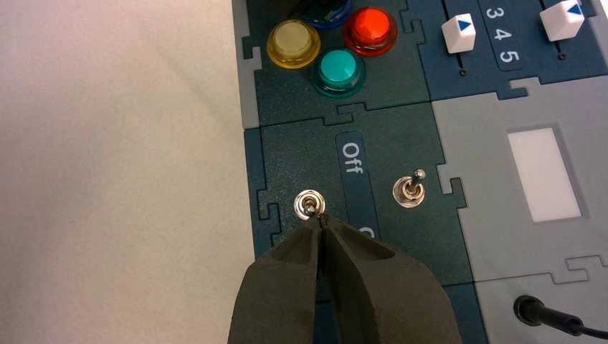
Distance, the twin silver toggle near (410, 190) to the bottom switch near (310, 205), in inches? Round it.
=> Approximately 2 in.
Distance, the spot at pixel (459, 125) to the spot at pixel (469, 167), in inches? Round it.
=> Approximately 1 in.
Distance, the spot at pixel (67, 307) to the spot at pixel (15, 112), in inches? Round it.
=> Approximately 8 in.
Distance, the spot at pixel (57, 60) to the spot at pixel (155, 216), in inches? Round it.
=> Approximately 8 in.
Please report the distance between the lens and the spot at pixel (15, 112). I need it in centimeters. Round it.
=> The spot at pixel (15, 112) sits about 30 cm away.
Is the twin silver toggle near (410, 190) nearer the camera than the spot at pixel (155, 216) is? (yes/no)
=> yes
